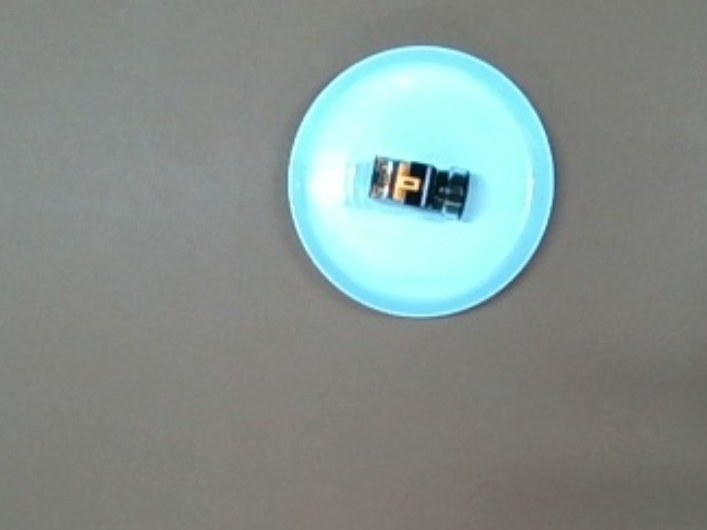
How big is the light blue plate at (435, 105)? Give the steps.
Actual span ≈ 18.7 cm
Edges: (421, 46), (421, 317)
Apparent span = 317 - 46 = 271 px
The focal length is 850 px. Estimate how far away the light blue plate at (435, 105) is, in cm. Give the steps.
Depth = focal length · actual span / apparent span = 850 · 18.7 / 271 = 58.7 cm
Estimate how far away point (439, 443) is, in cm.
63.8
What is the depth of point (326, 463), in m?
0.643
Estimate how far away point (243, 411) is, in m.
0.638
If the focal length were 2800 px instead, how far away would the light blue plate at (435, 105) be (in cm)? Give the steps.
Depth = focal length · actual span / apparent span = 2800 · 18.7 / 271 = 193.2 cm
